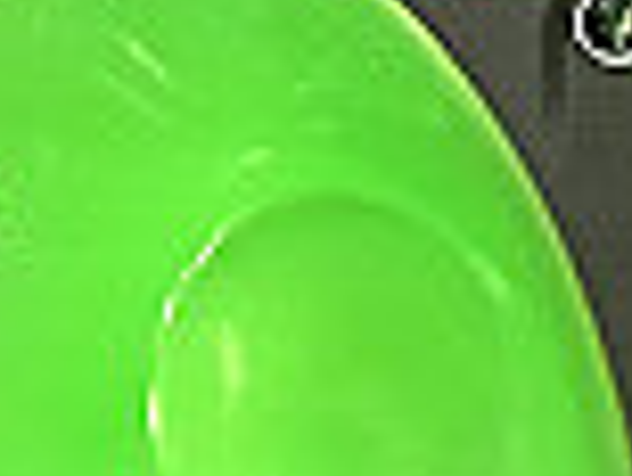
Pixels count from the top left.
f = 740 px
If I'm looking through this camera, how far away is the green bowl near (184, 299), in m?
0.191 metres.
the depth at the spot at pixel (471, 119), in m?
0.122 metres.
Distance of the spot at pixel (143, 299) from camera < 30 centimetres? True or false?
True.
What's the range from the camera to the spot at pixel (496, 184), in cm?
12.5 centimetres.
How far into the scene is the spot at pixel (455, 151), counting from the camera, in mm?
132 millimetres.
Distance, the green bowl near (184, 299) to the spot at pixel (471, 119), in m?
0.096 metres.
